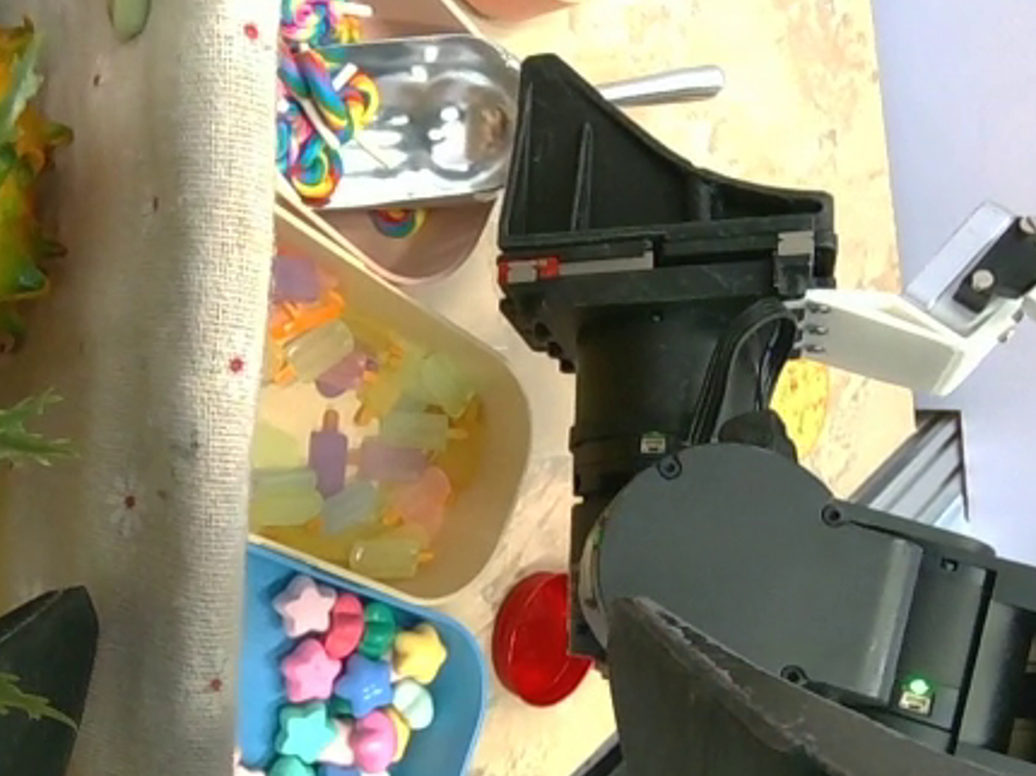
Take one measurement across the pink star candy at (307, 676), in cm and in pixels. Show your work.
Actual size ≈ 2.2 cm
Edge pixels: (287, 697), (329, 654)
Apparent size = √((329 − 287)² + (697 − 654)²) = 60 px
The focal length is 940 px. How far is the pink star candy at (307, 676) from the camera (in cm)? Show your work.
Distance = focal length × actual size / apparent size = 940 × 2.2 / 60 = 34.5 cm
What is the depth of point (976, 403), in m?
0.731
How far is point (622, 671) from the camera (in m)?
0.138
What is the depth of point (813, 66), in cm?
57.3
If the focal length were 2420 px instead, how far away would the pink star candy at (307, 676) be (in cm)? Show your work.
Distance = focal length × actual size / apparent size = 2420 × 2.2 / 60 = 88.7 cm
